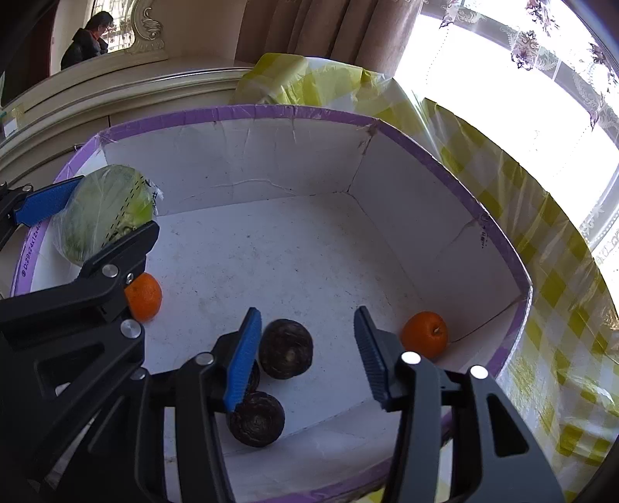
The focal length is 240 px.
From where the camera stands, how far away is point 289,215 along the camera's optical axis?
274 mm

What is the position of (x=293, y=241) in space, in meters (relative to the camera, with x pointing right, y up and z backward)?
(-0.016, 0.014, -0.251)

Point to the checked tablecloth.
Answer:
(561, 310)

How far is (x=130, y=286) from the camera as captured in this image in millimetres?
143

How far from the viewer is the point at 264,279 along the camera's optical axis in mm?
215

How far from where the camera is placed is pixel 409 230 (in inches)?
9.81

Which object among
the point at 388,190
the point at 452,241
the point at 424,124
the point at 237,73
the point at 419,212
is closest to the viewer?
the point at 452,241

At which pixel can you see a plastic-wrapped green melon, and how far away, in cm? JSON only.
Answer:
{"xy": [105, 211], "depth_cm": 7.9}

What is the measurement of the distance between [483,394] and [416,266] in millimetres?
209

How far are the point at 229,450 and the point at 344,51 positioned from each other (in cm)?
59.6

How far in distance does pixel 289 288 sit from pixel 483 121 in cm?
51.8

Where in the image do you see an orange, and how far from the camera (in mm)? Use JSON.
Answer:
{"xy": [143, 296], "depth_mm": 147}

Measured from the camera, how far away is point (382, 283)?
0.797ft

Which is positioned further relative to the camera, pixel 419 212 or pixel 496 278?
pixel 419 212

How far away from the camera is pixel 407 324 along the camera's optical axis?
19.7cm

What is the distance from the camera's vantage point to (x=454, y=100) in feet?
1.237

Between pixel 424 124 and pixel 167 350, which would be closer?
pixel 167 350

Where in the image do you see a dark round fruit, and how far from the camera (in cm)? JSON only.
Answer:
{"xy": [286, 354], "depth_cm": 13.8}

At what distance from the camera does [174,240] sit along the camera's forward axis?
216 millimetres

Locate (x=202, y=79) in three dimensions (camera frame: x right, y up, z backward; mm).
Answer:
(-190, 314, -310)

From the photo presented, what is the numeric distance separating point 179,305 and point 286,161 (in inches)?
7.24
